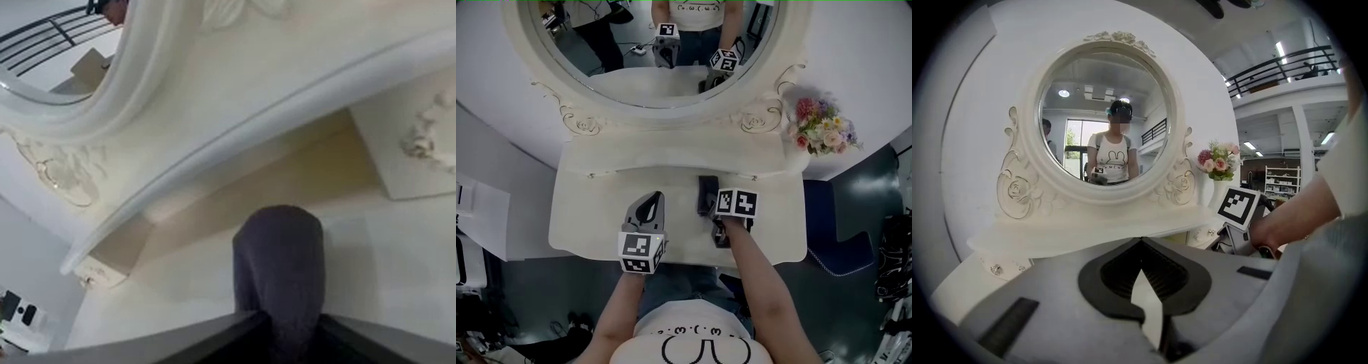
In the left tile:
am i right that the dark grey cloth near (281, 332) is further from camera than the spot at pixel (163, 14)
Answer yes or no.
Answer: No.
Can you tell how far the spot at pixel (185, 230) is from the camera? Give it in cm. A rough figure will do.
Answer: Roughly 31 centimeters.
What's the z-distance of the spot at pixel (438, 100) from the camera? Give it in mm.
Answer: Roughly 60 millimeters.
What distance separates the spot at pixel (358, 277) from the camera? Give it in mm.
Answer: Roughly 103 millimeters.
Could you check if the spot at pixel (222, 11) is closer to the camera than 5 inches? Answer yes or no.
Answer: No.
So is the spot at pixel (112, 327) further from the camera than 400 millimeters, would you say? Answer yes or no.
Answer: No.
